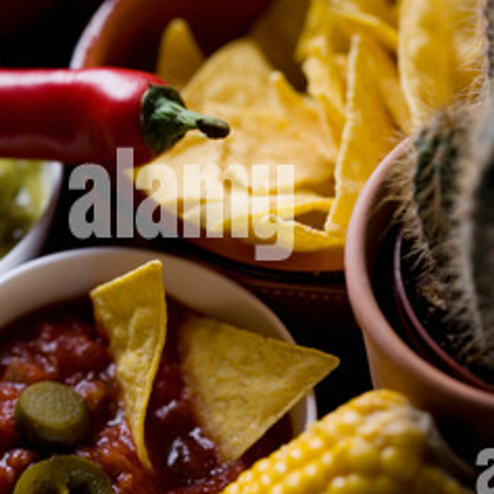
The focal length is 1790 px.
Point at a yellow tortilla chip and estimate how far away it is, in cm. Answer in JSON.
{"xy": [134, 338], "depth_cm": 48.4}
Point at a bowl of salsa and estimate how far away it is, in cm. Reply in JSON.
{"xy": [90, 442], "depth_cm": 47.5}
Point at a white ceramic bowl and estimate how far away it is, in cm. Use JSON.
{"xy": [40, 294], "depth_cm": 50.3}
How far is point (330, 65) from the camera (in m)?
0.514
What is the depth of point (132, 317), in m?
0.484
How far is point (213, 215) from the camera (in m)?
0.481
